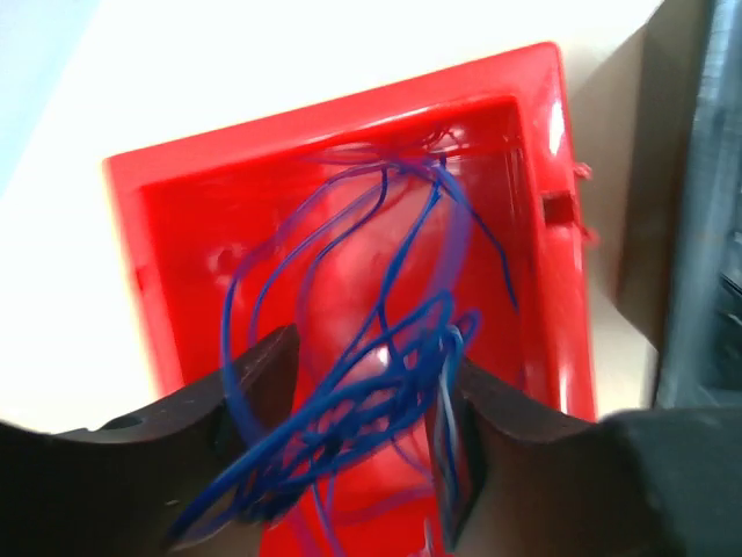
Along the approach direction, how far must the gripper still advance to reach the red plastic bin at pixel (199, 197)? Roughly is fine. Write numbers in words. three centimetres
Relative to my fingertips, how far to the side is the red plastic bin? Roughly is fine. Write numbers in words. five centimetres to the left
